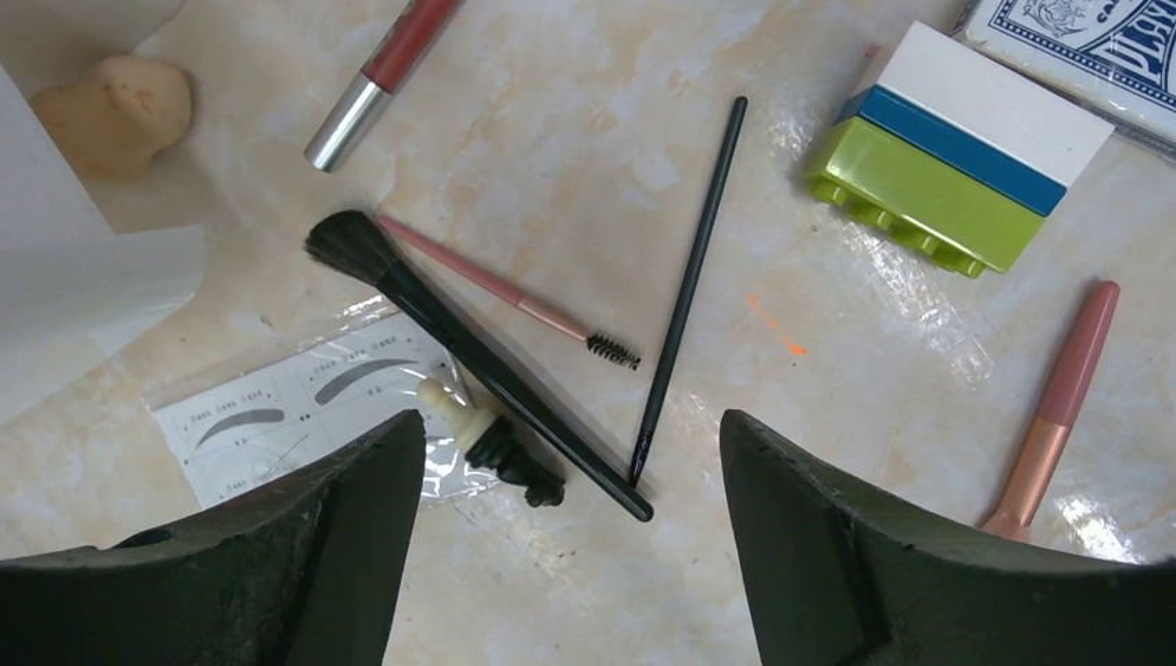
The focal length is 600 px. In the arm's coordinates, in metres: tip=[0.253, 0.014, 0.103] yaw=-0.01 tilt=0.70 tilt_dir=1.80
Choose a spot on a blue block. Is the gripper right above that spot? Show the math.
Blue block: at (920, 128)
Going straight down, the gripper lands at: (620, 348)
Gap right in the image ≈ 0.091 m
Gap up in the image ≈ 0.076 m
Image right, in the arm's axes = (cos(yaw), sin(yaw)) = (cos(-0.01), sin(-0.01)) = (1.000, -0.010)
Image up, in the arm's axes = (-sin(yaw), cos(yaw)) = (0.010, 1.000)
Move = gap right · image right + gap up · image up = 0.091 · (1.000, -0.010) + 0.076 · (0.010, 1.000) = (0.092, 0.075) m
Goal = tip + move = (0.253, 0.014) + (0.092, 0.075) = (0.345, 0.089) m
Length of the move = √(0.092² + 0.075²) = 0.119 m
Lined up (within 0.02 m)? 0.119 ≥ 0.02, so no
